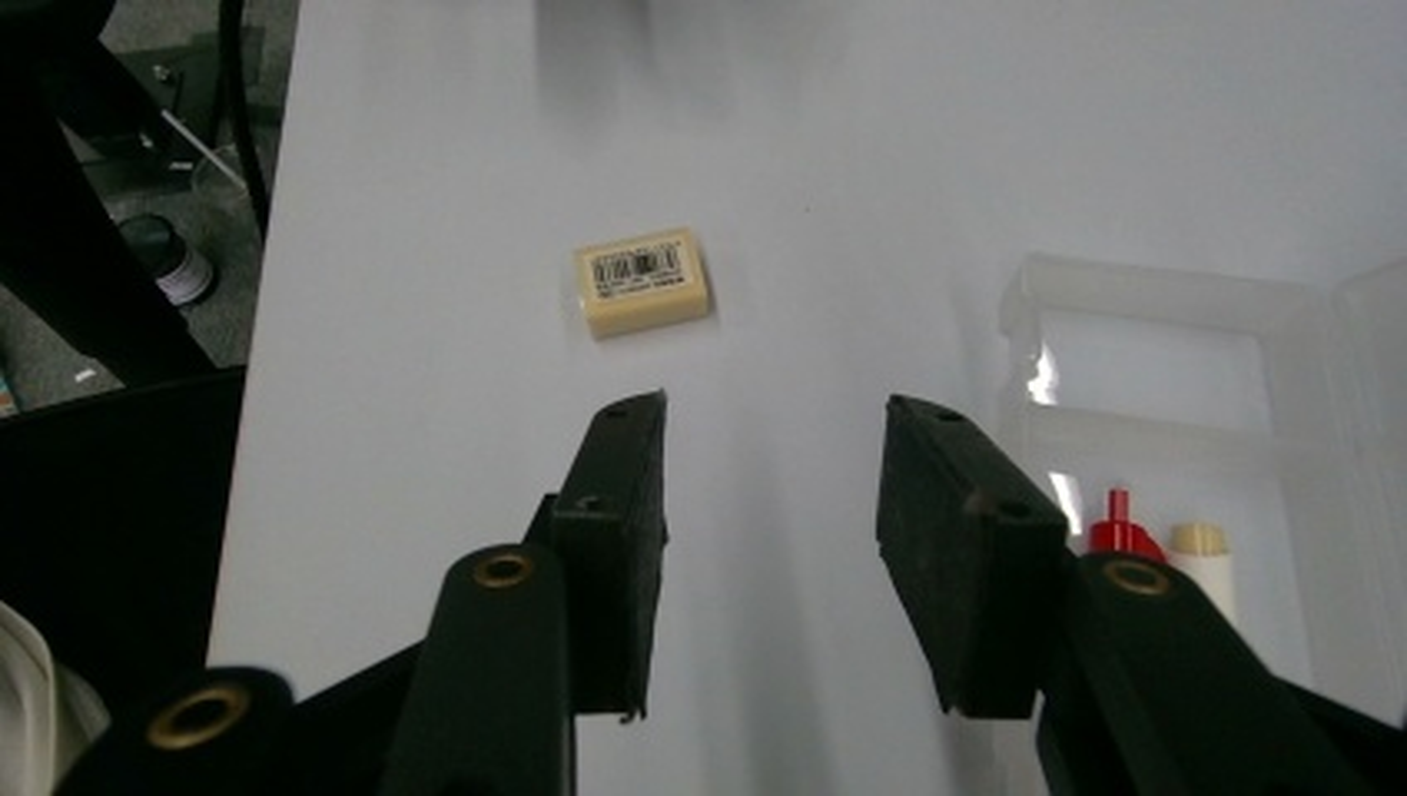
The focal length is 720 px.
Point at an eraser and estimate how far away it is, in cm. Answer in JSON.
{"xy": [645, 283], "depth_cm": 18.8}
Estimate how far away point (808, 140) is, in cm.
22.4
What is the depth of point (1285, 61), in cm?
23.1
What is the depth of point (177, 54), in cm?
124.4
